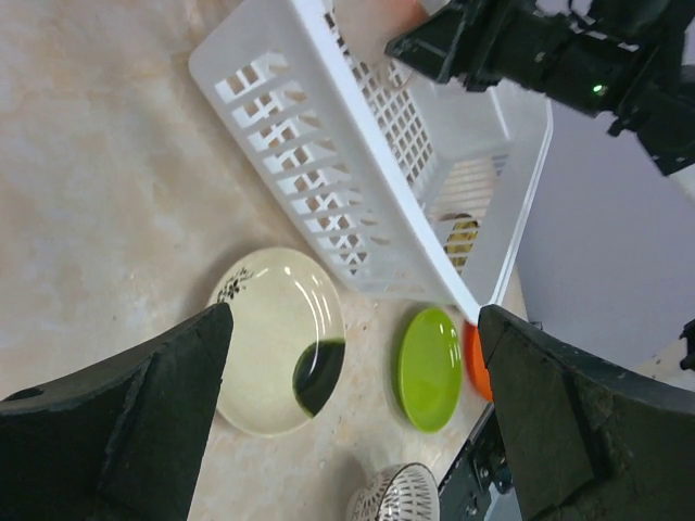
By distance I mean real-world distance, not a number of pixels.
1. The spot at pixel (409, 275) and the spot at pixel (60, 305): distance?
About 23.0 cm, straight-line.
2. Please determine whether the spot at pixel (251, 382) is closer to the camera than the spot at pixel (60, 305). (yes/no)
No.
3. Along the viewing direction, how far away is the spot at pixel (243, 310)?
Maybe 33.6 cm.
